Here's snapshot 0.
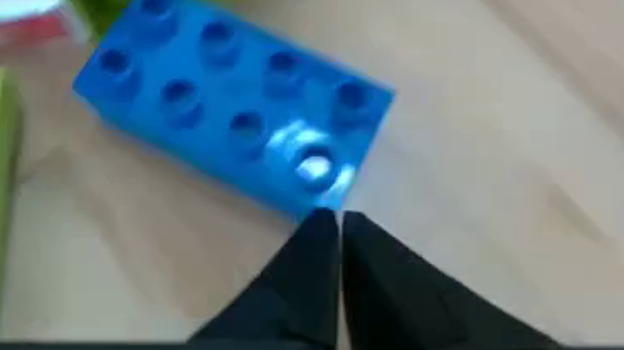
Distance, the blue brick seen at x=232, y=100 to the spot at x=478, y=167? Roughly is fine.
Just about 6 centimeters.
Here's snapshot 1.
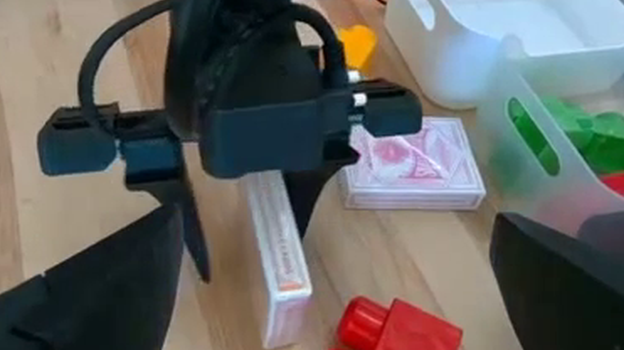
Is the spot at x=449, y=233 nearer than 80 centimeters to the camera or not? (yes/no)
Yes.
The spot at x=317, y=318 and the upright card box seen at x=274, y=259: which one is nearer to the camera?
The upright card box seen at x=274, y=259 sits closer.
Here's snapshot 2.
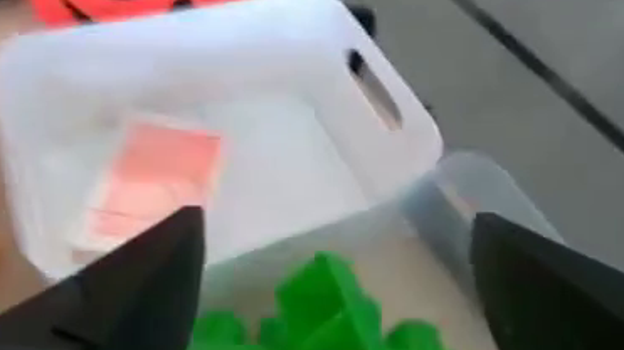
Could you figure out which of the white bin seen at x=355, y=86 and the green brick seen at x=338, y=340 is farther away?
It's the white bin.
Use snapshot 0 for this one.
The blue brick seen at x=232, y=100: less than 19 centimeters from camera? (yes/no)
Yes.
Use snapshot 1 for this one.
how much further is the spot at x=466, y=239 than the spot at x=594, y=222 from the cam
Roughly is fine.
Looks like 8 centimeters.
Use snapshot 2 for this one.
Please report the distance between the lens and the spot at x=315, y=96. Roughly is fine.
The camera is 35 centimeters from the spot at x=315, y=96.
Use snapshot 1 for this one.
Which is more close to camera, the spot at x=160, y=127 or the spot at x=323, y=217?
That would be the spot at x=160, y=127.
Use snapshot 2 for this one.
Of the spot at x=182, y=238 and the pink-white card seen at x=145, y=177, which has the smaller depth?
The spot at x=182, y=238, by the look of it.
